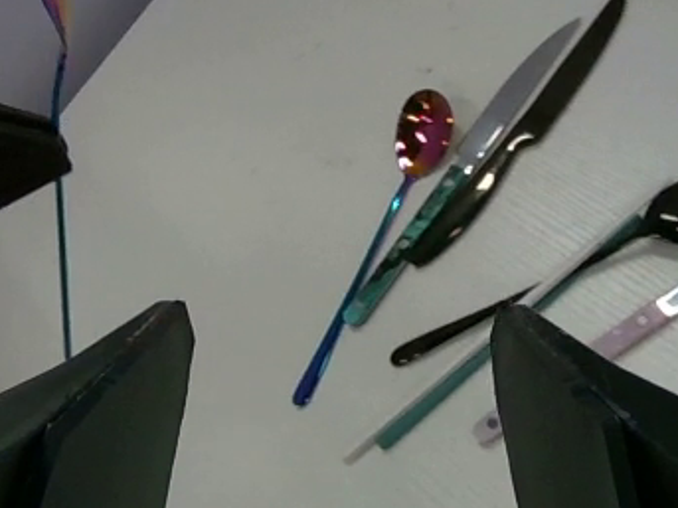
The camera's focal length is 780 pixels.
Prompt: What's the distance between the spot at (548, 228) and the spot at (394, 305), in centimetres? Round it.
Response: Approximately 10 centimetres.

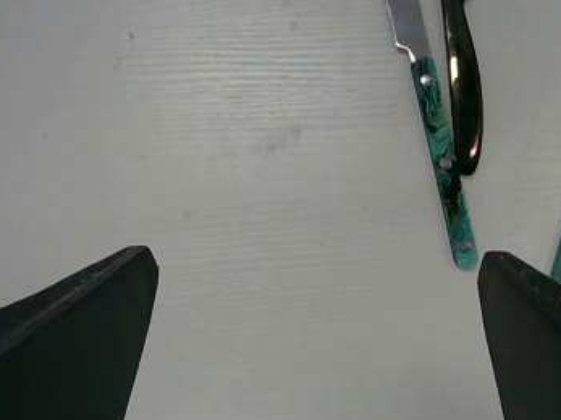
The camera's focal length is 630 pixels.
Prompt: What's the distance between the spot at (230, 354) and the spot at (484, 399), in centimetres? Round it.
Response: Approximately 14 centimetres.

